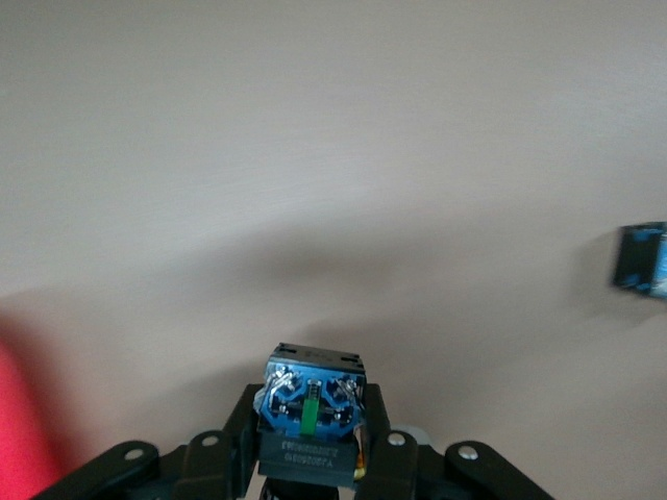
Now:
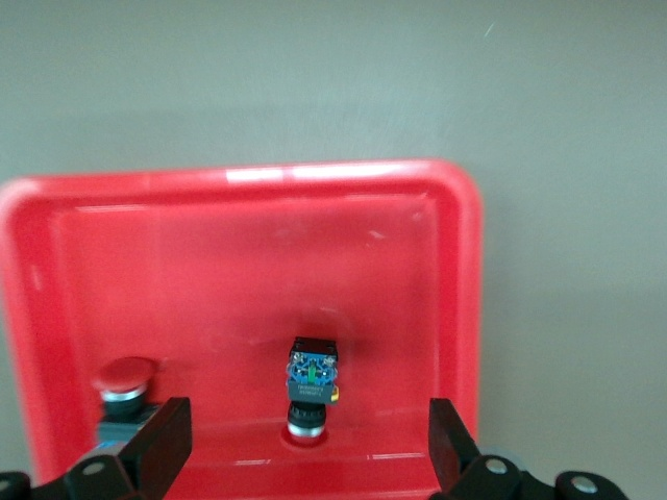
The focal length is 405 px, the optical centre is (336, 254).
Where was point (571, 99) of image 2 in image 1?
[169, 162]
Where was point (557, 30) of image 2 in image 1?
[113, 76]
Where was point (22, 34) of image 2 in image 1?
out of view
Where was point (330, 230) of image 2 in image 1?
out of view
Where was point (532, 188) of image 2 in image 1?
[157, 297]
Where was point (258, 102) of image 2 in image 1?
out of view
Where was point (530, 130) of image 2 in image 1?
[125, 219]
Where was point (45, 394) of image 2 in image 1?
out of view
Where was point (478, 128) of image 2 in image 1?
[47, 236]
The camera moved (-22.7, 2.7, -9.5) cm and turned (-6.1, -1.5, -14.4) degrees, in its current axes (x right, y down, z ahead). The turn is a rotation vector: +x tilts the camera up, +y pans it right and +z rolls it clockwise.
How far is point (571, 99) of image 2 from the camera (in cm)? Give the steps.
Match in image 1: (169, 162)
Lens distortion: small
Corrected for the turn = (169, 162) rotated by (6.1, 1.5, 14.4) degrees = (210, 78)
Disparity in x = 210 − 571 = -361 px
Pixels from centre = 210 − 336 = -126 px
Depth = (focal length × move right − pixels from centre × move ahead) ÷ disparity = (405 × (-22.7) − (-126) × (-9.5)) ÷ (-361) = (-9193.5 − 1197) ÷ (-361) = -10390.5 ÷ (-361) = 28.8 cm
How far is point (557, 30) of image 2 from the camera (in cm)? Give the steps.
Match in image 1: (113, 76)
Lens distortion: small
Corrected for the turn = (113, 76) rotated by (6.1, 1.5, 14.4) degrees = (172, -27)
Disparity in x = 172 − 557 = -385 px
Pixels from centre = 172 − 336 = -164 px
Depth = (focal length × move right − pixels from centre × move ahead) ÷ disparity = (405 × (-22.7) − (-164) × (-9.5)) ÷ (-385) = (-9193.5 − 1558) ÷ (-385) = -10751.5 ÷ (-385) = 27.9 cm
